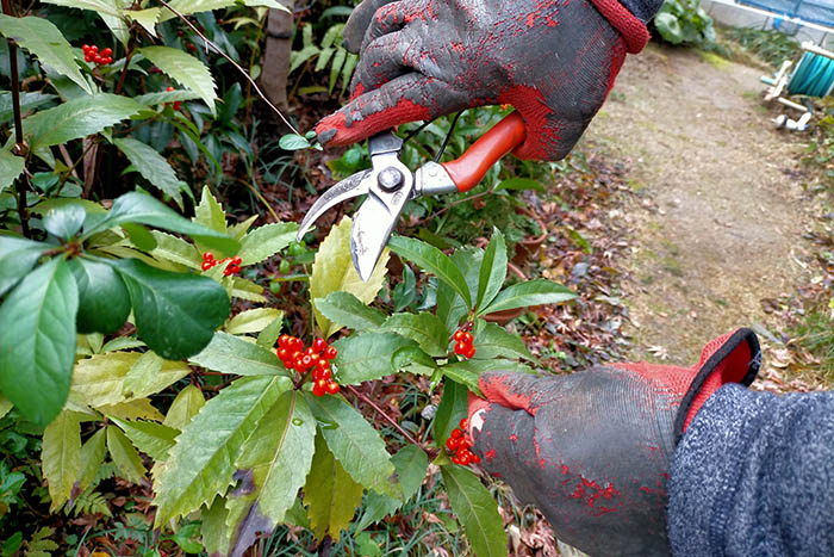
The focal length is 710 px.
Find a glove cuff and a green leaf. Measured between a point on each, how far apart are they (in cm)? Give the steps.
Glove cuff: at (719, 372), depth ≈ 39.1 cm
Green leaf: at (212, 445), depth ≈ 39.2 cm
Offset across the image ≈ 28.4 cm
Depth offset = 39.2 − 39.1 = 0.1 cm
Distance = √(offset across the image² + depth offset²) = √(28.4² + 0.1²) = 28.4 cm
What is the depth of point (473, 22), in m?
0.495
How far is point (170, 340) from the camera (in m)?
0.273
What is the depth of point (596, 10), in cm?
49.8
